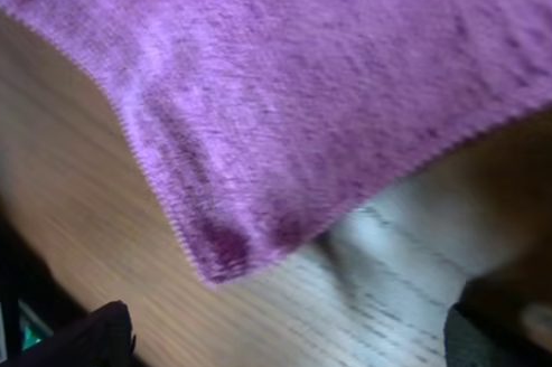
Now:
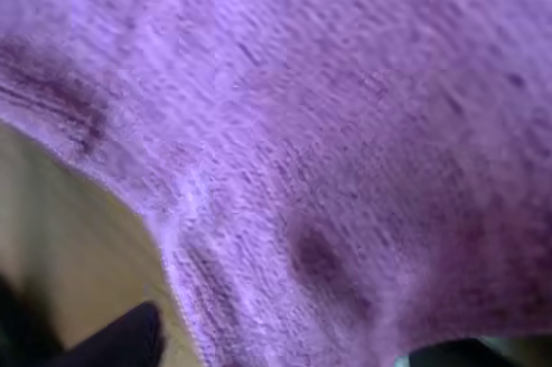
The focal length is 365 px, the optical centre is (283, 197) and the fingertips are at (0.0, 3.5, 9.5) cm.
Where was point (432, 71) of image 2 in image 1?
out of view
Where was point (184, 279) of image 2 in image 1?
[148, 139]
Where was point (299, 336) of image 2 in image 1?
[271, 183]
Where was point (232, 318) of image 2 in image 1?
[200, 175]
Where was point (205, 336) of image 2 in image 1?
[173, 194]
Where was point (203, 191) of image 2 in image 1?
[167, 44]
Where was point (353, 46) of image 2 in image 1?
out of view
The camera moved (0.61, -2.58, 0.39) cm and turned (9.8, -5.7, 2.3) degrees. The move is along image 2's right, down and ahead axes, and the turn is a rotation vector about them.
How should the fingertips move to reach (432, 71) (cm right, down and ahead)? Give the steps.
In image 1: out of view, so can't triangulate
Estimated depth ≈ 8.4 cm
Right of the camera = (x - centre x) · depth / focal length = (432 - 283) · 8.4 / 365 = 3.4 cm
Down from the camera = (y - centre y) · depth / focal length = (71 - 197) · 8.4 / 365 = -2.9 cm
Offset = (right, down, depth) - fingertips = (3.4, -2.9, 8.4) - (0.0, 3.5, 9.5) = (3.4, -6.4, -1.1) cm
Between the fingers? no
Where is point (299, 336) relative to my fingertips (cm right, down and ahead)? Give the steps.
In image 1: (271, 183)
Lens distortion: small
With the camera's turn undone = (271, 183) rotated by (-9.8, 5.7, -2.3) degrees = (308, 246)
Disparity in y = 246 - 336 = -90 px
Pixels from centre = 246 - 197 = 49 px
Depth = (focal length · move down - pixels from centre · move ahead) / disparity = (365 · (-2.58) - 49 · 0.39) / (-90) = (-941.7 - 19.11) / (-90) = -960.81 / (-90) = 10.7 cm
Right of the camera = (x - centre x) · depth / focal length = (299 - 283) · 10.7 / 365 = 0.5 cm
Down from the camera = (y - centre y) · depth / focal length = (336 - 197) · 10.7 / 365 = 4.1 cm
Offset = (right, down, depth) - fingertips = (0.5, 4.1, 10.7) - (0.0, 3.5, 9.5) = (0.5, 0.6, 1.2) cm
Between the fingers? maybe
